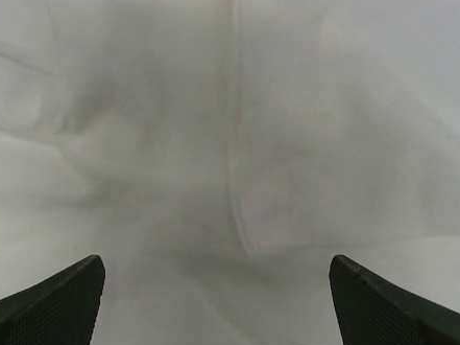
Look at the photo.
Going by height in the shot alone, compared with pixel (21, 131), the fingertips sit lower.
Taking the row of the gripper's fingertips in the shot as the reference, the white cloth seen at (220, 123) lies above it.
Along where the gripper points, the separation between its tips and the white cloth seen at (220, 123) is 4.8 cm.
